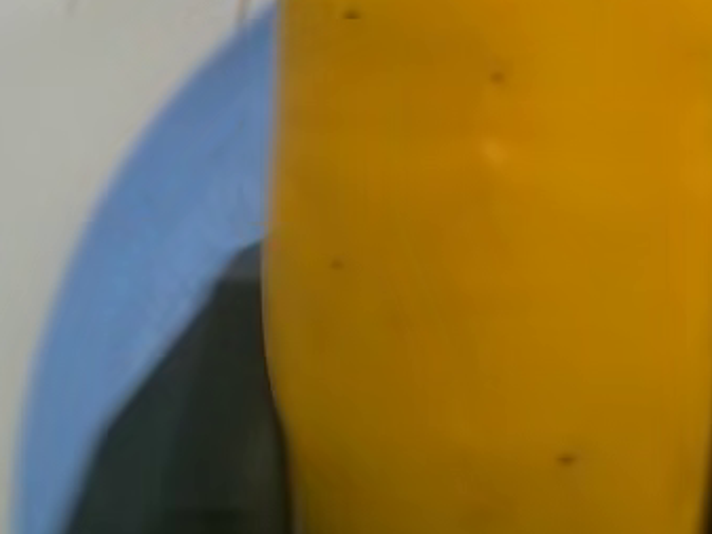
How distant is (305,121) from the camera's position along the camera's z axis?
0.065 metres

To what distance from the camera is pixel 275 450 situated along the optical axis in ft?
0.214

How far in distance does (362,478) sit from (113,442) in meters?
0.019

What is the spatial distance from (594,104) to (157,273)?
0.134 m

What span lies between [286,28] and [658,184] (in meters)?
0.032

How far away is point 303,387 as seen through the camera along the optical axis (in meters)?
0.066

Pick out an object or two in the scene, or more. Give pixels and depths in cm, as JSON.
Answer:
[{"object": "banana", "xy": [516, 167], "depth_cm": 5.8}]

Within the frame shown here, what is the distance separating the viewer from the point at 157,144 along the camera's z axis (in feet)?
0.567

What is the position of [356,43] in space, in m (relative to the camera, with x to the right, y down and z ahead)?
(0.000, -0.017, 0.062)

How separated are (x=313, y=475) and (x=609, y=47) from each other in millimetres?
39

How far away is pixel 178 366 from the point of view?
6.9 centimetres

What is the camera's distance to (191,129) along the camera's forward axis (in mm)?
175

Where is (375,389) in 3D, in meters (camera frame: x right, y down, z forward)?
(0.001, 0.009, 0.062)

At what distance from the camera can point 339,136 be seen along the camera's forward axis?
6.3cm

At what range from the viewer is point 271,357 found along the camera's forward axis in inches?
2.72
